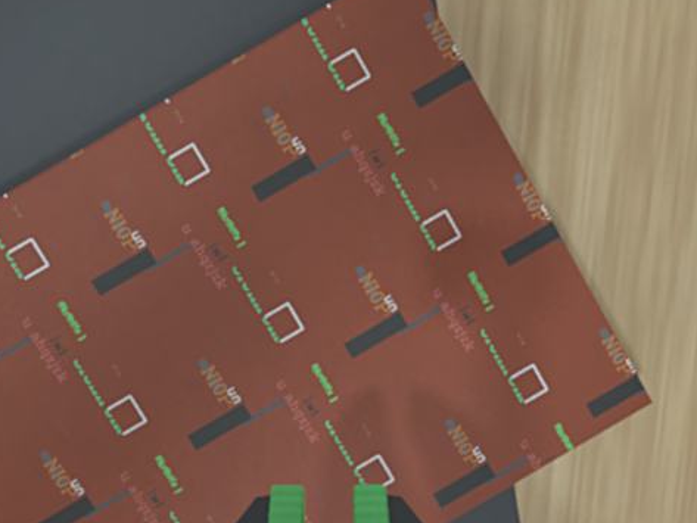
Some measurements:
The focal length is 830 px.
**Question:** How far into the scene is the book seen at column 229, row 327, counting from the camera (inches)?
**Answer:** The camera is 9.2 in from the book seen at column 229, row 327.

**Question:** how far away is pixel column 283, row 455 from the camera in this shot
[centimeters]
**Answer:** Looks like 24.0 cm.

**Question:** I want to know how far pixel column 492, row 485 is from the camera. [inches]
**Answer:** The camera is 9.7 in from pixel column 492, row 485.

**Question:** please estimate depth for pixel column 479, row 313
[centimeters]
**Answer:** Maybe 24.1 cm.

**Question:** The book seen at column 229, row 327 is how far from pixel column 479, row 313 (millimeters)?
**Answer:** I get 72 mm.

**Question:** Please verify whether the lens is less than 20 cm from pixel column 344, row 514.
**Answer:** no

